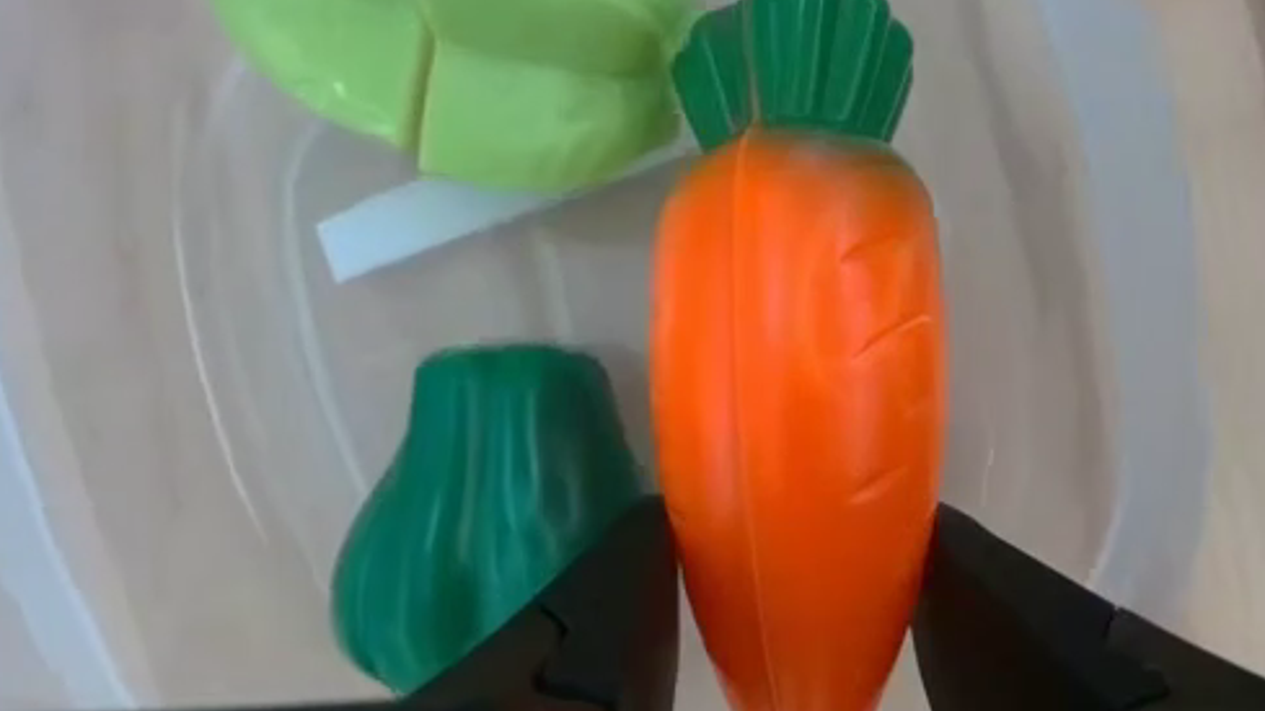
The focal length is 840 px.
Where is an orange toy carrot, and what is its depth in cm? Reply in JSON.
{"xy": [798, 316], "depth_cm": 9.1}
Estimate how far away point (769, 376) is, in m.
0.091
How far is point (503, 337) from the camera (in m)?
0.156
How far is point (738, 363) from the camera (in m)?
0.092
